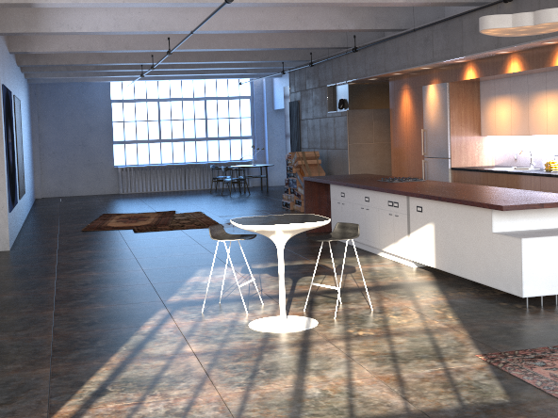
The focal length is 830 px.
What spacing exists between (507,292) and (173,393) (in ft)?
12.5

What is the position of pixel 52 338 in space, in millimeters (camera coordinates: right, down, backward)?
(-1984, 1133, -7307)

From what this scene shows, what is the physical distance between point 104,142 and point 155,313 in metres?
18.9

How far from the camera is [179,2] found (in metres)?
10.8

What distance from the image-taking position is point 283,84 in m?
25.8

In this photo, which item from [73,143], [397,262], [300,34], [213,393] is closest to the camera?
[213,393]

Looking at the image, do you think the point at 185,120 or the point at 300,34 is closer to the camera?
the point at 300,34

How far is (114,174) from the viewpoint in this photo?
2646 cm

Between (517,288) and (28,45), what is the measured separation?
11324mm

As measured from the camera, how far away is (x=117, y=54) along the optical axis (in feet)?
62.4

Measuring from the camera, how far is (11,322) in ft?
26.2

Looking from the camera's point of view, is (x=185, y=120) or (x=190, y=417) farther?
(x=185, y=120)

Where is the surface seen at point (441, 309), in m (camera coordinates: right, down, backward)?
(1.53, 0.94, -7.92)

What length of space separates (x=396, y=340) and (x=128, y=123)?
2093 centimetres

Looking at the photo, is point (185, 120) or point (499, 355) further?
point (185, 120)

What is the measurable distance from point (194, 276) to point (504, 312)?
402cm

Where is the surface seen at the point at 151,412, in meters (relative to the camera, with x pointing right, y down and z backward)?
(-0.80, 1.27, -5.23)

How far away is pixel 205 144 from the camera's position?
89.4 feet

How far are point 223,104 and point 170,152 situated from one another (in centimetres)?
239

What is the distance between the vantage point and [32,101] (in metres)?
25.4

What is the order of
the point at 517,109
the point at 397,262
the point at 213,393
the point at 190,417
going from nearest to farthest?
the point at 190,417 → the point at 213,393 → the point at 397,262 → the point at 517,109

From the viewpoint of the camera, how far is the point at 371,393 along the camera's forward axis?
5.48 meters

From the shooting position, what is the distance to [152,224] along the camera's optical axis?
53.7 ft
